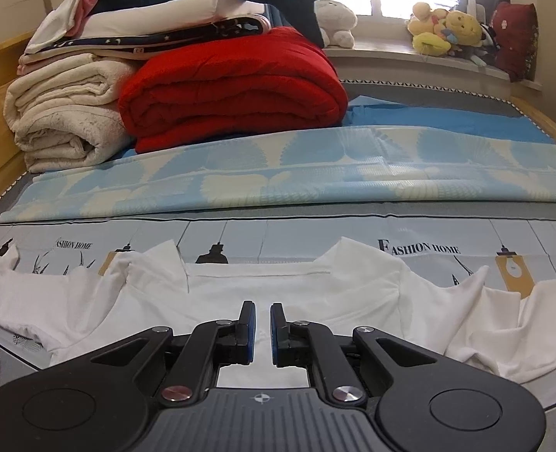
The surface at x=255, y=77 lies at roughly 55.9 cm from the camera.
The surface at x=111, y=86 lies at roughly 62.8 cm from the camera.
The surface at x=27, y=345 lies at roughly 28.8 cm from the camera.
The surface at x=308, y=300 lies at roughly 32.7 cm from the camera.
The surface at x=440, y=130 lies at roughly 58.9 cm from the camera.
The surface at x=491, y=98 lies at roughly 85.6 cm from the camera.
